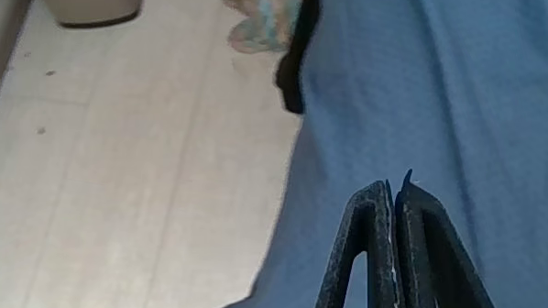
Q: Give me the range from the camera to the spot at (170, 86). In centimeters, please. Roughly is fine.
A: 120 cm
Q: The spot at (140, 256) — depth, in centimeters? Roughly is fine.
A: 106 cm
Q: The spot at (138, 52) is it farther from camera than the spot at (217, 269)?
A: yes
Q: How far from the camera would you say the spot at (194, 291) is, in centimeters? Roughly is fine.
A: 102 cm
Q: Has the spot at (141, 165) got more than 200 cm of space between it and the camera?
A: no
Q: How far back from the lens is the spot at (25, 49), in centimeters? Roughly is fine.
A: 127 cm
